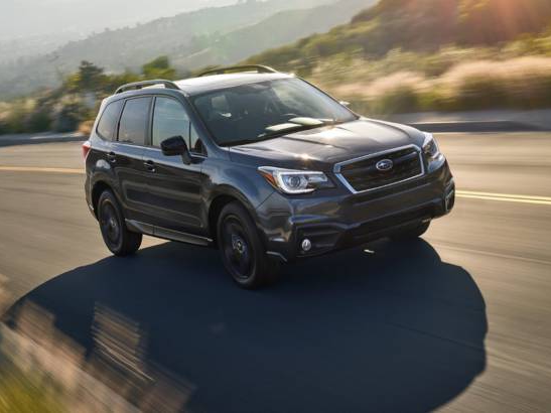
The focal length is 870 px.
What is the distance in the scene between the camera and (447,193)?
693 centimetres

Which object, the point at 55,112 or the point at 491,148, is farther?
the point at 55,112

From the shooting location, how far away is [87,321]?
712 cm

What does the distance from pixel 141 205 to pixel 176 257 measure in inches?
30.5

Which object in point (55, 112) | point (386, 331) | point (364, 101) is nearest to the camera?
point (386, 331)

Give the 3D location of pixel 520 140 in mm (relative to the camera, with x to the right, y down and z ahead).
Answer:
(3696, -996, 13155)

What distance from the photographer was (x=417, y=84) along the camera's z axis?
19.3 m

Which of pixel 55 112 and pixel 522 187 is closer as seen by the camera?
pixel 522 187

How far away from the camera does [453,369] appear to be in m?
4.95

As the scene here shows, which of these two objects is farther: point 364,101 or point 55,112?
point 55,112

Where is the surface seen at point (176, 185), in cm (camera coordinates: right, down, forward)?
(-87, -18, 762)

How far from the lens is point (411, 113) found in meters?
18.3

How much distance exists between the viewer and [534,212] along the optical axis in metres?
8.35

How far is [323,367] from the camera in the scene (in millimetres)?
5320

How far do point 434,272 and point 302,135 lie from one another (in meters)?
1.52

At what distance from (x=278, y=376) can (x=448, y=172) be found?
2.57 meters

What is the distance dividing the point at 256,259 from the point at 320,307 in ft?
2.16

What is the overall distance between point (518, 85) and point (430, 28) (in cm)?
2953

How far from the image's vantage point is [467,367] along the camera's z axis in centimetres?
496

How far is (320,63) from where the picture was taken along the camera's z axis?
2779 centimetres

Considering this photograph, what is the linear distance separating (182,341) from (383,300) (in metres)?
1.49

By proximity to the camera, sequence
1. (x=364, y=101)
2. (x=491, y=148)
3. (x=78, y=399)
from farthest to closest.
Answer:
1. (x=364, y=101)
2. (x=491, y=148)
3. (x=78, y=399)

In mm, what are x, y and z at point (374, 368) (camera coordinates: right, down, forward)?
(589, 965, 5191)
